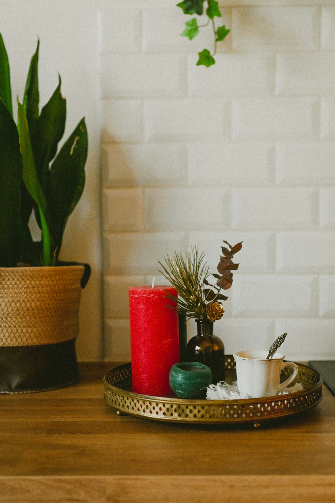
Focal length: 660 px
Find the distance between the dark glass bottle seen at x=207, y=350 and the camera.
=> 110.5 cm
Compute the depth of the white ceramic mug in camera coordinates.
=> 100.7 cm
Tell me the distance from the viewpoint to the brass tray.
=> 96.7 cm
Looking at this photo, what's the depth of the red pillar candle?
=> 107.1 cm
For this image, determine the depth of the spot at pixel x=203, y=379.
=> 101.6 cm
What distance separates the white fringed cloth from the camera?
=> 102.3 cm
